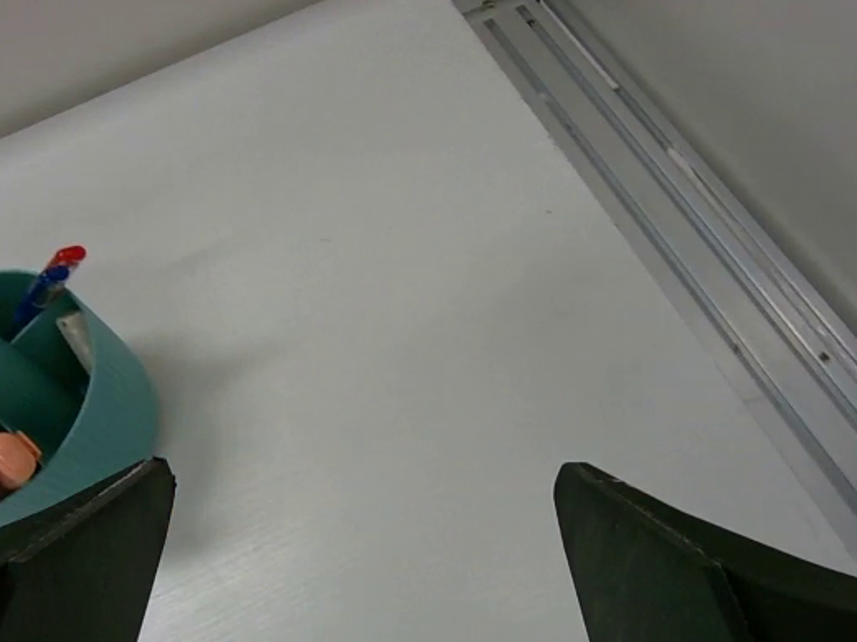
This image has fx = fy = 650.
For the orange highlighter at (10, 454), what's the left/right correction for the gripper? In millimetres, please. Answer: 156mm left
What distance along the pointing axis separates the jaws from the orange highlighter at (10, 454)? In millimetres, please. Answer: 82mm
